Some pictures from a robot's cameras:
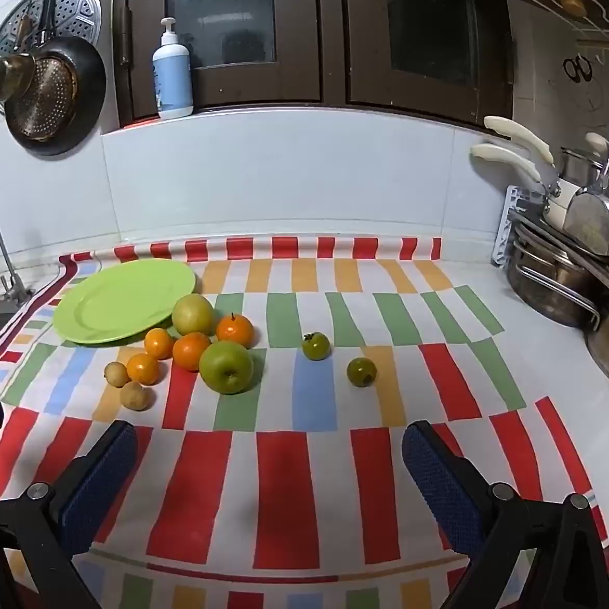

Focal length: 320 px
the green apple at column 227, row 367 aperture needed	50 millimeters.
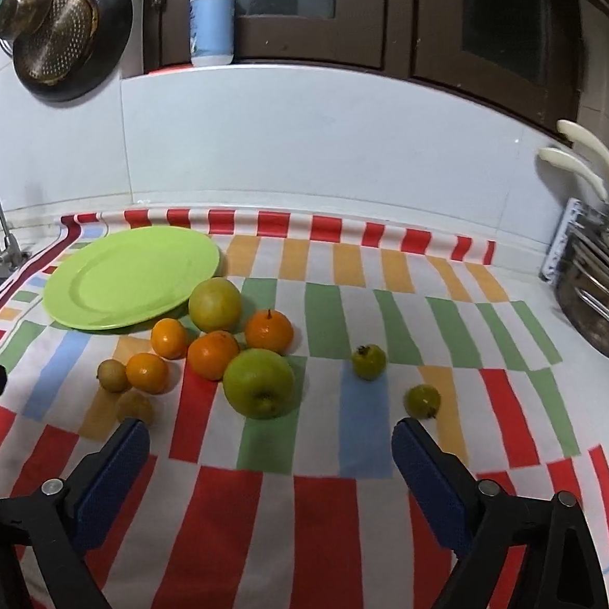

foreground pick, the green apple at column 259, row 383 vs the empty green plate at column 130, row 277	The green apple.
